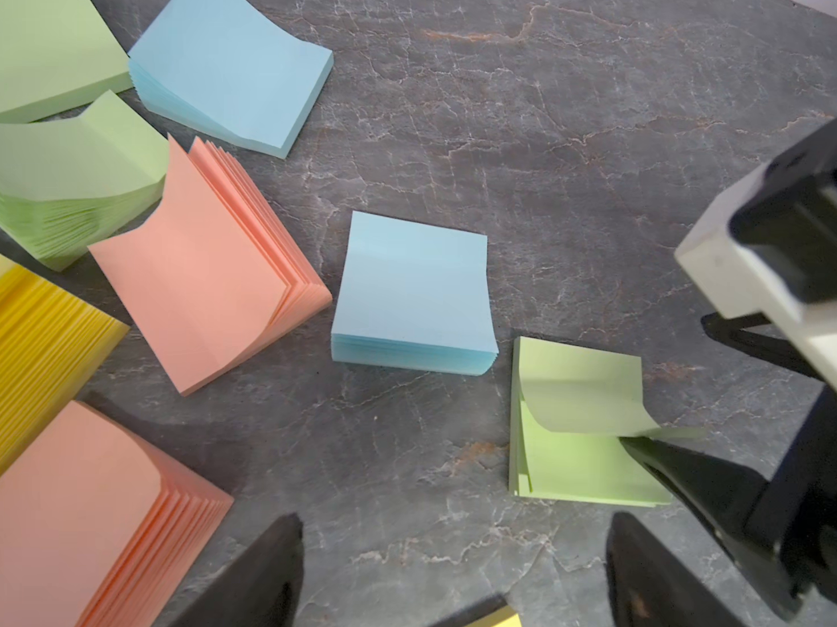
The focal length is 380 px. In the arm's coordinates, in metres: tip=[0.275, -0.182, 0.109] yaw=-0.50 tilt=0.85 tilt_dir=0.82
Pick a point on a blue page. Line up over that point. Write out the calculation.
Blue page: at (413, 291)
Going straight down, the gripper lands at: (392, 502)
Error right in the image ~ 0.003 m
Error up in the image ~ 0.093 m
Image right, in the arm's axes = (cos(yaw), sin(yaw)) = (cos(-0.50), sin(-0.50)) = (0.878, -0.479)
Image up, in the arm's axes = (-sin(yaw), cos(yaw)) = (0.479, 0.878)
Move = error right * image right + error up * image up = 0.003 * (0.878, -0.479) + 0.093 * (0.479, 0.878) = (0.047, 0.080) m
Goal = tip + move = (0.275, -0.182) + (0.047, 0.080) = (0.322, -0.102) m
Length of the move = sqrt(0.047**2 + 0.080**2) = 0.093 m
Lined up before the move (within 0.02 m)? 0.093 >= 0.02, so no
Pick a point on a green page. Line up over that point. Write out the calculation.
Green page: at (17, 51)
Going straight down, the gripper lands at: (392, 502)
Error right in the image ~ -0.195 m
Error up in the image ~ 0.197 m
Image right, in the arm's axes = (cos(yaw), sin(yaw)) = (cos(-0.50), sin(-0.50)) = (0.878, -0.479)
Image up, in the arm's axes = (-sin(yaw), cos(yaw)) = (0.479, 0.878)
Move = error right * image right + error up * image up = -0.195 * (0.878, -0.479) + 0.197 * (0.479, 0.878) = (-0.077, 0.266) m
Goal = tip + move = (0.275, -0.182) + (-0.077, 0.266) = (0.198, 0.084) m
Length of the move = sqrt((-0.077)**2 + 0.266**2) = 0.277 m
Lined up before the move (within 0.02 m)? 0.277 >= 0.02, so no
